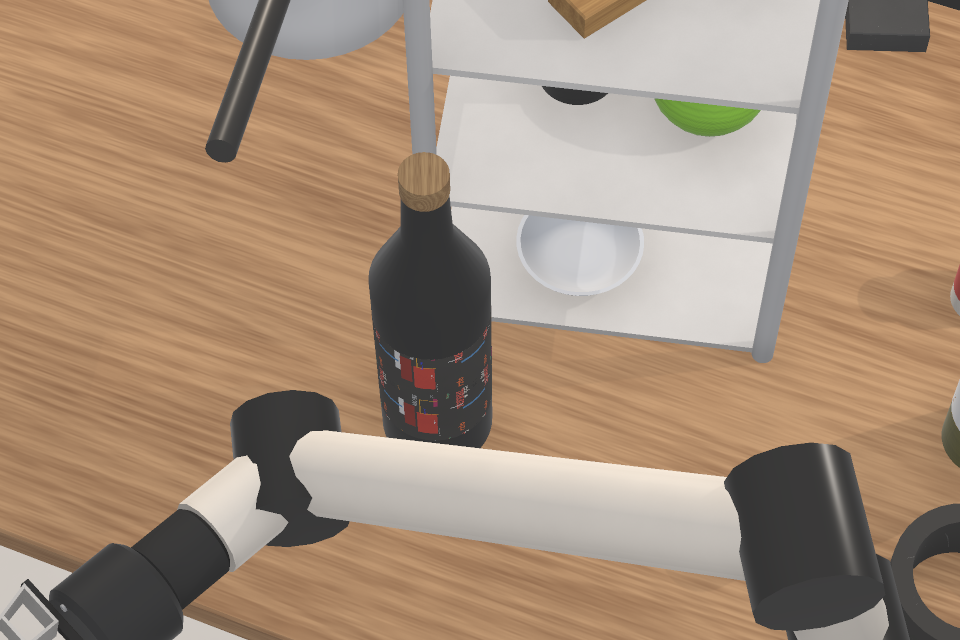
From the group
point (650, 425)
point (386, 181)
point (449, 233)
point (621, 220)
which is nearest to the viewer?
point (449, 233)

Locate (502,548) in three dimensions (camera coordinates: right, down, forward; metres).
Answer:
(0.015, 0.153, 1.485)

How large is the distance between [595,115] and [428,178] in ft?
0.786

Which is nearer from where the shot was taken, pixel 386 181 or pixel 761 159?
pixel 761 159

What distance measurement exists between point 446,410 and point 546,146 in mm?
187

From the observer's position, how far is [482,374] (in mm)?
1439

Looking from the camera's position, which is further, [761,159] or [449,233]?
[761,159]

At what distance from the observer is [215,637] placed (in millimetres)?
2322

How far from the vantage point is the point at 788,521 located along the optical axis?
111.2 centimetres

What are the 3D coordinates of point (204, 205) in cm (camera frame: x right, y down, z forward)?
(-20.2, -8.4, 162.6)

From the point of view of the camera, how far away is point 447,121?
4.854 ft

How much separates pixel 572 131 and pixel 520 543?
1.123 ft

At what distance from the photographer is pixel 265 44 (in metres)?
1.570

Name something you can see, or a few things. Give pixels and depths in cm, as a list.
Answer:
- bottle (432,317): 135.0 cm
- box (887,25): 167.7 cm

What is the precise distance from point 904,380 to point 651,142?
0.835 ft

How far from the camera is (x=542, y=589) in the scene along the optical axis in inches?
57.86

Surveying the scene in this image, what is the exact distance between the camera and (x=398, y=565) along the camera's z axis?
1479mm

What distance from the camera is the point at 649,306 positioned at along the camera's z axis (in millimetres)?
1572
